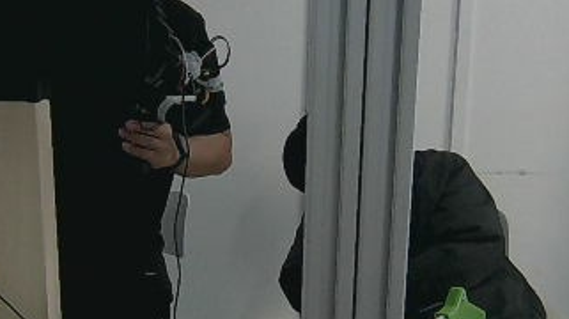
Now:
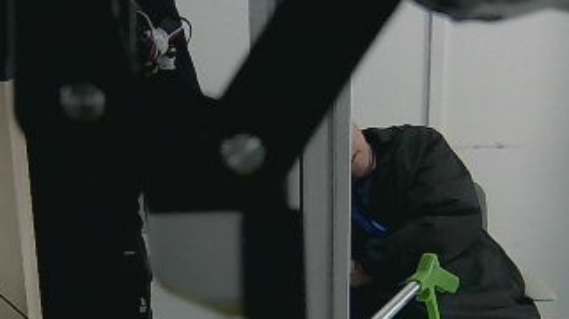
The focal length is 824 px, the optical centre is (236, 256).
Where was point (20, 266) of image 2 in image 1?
[43, 288]
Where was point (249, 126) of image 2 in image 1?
moved
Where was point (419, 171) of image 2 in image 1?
[442, 196]
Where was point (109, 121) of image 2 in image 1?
moved
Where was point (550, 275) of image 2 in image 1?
out of view
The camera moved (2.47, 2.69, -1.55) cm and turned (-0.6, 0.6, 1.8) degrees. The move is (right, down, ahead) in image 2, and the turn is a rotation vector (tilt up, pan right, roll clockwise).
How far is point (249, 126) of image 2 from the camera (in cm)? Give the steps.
Match in image 1: it moved, so can't triangulate
Depth by eye ≈ 13.8 cm
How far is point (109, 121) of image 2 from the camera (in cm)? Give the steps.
Match in image 1: it moved, so can't triangulate
Depth by eye ≈ 13.4 cm
